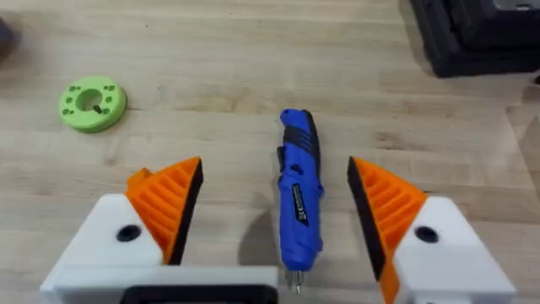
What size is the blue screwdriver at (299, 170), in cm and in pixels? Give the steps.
Physical size ≈ 20.1 cm
Endpoints: (298, 110), (303, 273)
Size in pixels = √((303 − 298)² + (273 − 110)²) = 163 px
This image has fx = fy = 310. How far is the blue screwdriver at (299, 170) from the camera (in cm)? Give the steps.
Depth = focal length × physical size ÷ size in pixels = 310 × 20.1 ÷ 163 = 38.2 cm
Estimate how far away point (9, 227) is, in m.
0.395
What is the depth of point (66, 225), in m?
0.395
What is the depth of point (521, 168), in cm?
41.6
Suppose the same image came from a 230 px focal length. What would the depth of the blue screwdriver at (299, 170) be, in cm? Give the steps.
Depth = focal length × physical size ÷ size in pixels = 230 × 20.1 ÷ 163 = 28.4 cm
